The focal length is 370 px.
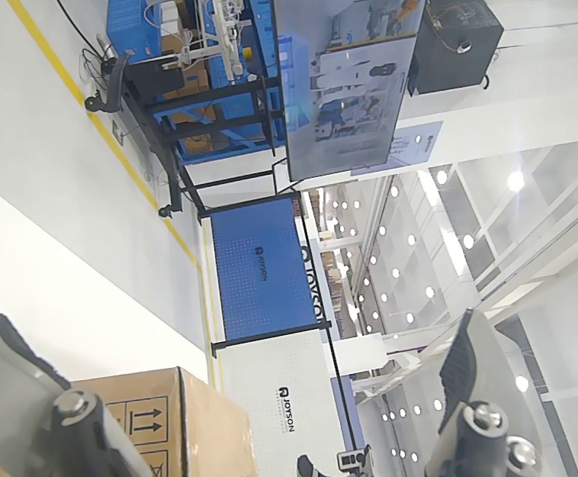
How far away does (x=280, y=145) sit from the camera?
305.9 centimetres

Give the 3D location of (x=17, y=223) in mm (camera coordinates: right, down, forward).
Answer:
(-270, -16, 360)

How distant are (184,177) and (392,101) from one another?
5.807 feet

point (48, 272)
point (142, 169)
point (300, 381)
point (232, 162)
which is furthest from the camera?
point (232, 162)

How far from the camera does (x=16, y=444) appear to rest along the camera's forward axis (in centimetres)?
6.6

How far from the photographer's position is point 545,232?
450.9 centimetres

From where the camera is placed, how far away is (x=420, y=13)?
2.082 meters

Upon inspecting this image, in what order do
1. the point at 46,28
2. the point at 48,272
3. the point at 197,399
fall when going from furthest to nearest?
the point at 46,28, the point at 48,272, the point at 197,399

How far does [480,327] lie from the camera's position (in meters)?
0.105

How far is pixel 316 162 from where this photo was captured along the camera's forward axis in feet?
9.546

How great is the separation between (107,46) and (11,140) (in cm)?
146.2

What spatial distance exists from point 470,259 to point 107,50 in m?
5.353

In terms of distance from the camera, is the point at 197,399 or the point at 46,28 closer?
the point at 197,399

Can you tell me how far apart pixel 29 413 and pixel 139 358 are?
53.8 cm

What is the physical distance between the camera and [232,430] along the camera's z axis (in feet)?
1.235

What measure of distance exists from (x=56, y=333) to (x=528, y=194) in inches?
218.37

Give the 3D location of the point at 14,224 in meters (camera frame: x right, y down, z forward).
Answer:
(-0.269, -0.015, 0.355)

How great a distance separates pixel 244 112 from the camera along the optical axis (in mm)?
2734

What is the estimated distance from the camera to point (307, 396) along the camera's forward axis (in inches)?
116.46

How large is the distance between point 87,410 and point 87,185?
1963 millimetres

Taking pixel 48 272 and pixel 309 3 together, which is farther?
pixel 309 3

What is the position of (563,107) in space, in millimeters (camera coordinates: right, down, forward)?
(2536, -1212, 3485)

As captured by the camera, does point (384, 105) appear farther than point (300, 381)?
No
